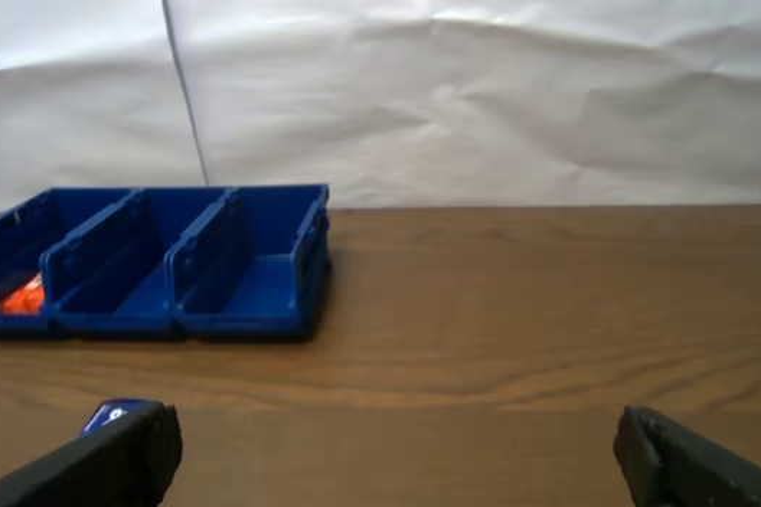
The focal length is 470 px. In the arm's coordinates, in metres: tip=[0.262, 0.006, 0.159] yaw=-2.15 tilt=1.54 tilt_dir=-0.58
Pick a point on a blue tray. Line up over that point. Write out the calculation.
Blue tray: pixel (169, 261)
Going straight down, the gripper lands: below the image
Error right in the image: about -0.182 m
Error up in the image: about 0.233 m
Image right, in the arm's axes = (cos(yaw), sin(yaw)) = (cos(-2.15), sin(-2.15)) = (-0.547, -0.837)
Image up, in the arm's axes = (-sin(yaw), cos(yaw)) = (0.837, -0.547)
Move = error right * image right + error up * image up = -0.182 * (-0.547, -0.837) + 0.233 * (0.837, -0.547) = (0.295, 0.025) m
New position = tip + move = (0.262, 0.006) + (0.295, 0.025) = (0.557, 0.031) m
Distance to move = sqrt(0.295^2 + 0.025^2) = 0.296 m
Lined up before moving (within 0.02 m)? 0.296 >= 0.02, so no
